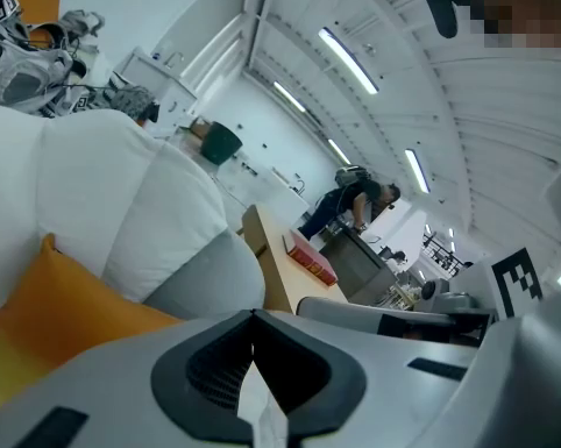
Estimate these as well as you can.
Input: What's the depth of the spot at 175,135 in this frame? Round it. Reply in plain English.
Output: Approximately 9 feet.
Input: Report the depth value at the spot at 251,148. Round it. Reply in plain English.
Output: 16 feet from the camera.
Input: For this image, determine the depth of the spot at 269,147. Round it. Reply in plain English.
Output: About 16 feet from the camera.
Input: Where along the depth axis is the spot at 388,228, counting from the camera? Round it. Reply in plain English.
Output: Roughly 15 feet.
Input: Given the spot at 292,70 and the spot at 327,171, return the one farther from the camera. Reply in plain English.
Output: The spot at 327,171 lies farther out.
Input: Please compute the straight-line distance between the spot at 109,327 and the spot at 388,228. Round it. Reply in plain English.
Output: Straight line: 18 feet.
